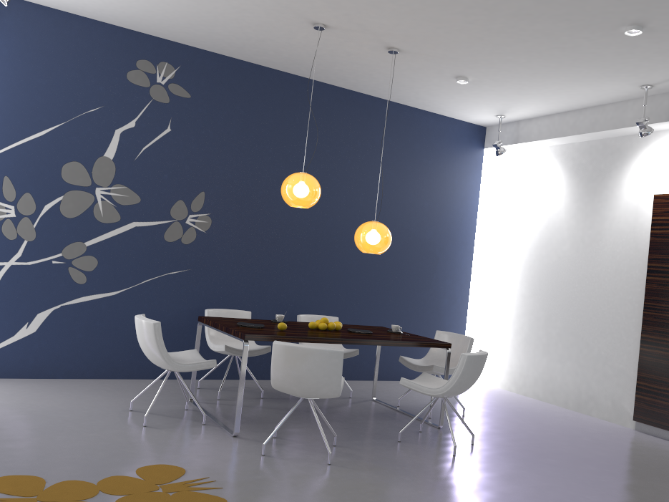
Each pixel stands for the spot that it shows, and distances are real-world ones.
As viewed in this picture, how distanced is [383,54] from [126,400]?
13.3 feet

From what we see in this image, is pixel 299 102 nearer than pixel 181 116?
No

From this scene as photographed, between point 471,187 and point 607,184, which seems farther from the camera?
point 471,187

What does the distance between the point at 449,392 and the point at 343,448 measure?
0.95m

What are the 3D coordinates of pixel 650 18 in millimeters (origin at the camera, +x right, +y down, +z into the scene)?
(2399, -1764, 4813)

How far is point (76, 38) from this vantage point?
607 cm

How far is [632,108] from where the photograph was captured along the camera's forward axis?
6.83 m

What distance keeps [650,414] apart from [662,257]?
1.62m

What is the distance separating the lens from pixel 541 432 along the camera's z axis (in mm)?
6145

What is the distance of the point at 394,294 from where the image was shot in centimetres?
806

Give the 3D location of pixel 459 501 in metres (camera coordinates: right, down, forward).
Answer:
(0.78, 1.56, 3.97)

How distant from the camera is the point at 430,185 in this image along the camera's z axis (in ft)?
27.2

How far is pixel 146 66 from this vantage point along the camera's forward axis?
6.41 m

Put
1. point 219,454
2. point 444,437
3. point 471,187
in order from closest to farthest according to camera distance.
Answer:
point 219,454
point 444,437
point 471,187

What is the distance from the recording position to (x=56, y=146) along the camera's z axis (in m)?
6.02

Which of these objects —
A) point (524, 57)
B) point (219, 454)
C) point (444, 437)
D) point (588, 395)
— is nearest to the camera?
point (219, 454)

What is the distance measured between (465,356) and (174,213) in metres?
3.38

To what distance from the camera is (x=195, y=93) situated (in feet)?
21.9

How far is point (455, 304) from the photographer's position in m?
8.57

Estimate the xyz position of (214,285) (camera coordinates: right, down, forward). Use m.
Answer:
(-1.30, 0.37, 6.86)

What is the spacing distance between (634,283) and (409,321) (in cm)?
268

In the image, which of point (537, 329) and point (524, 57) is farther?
point (537, 329)

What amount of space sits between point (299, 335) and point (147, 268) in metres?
2.19
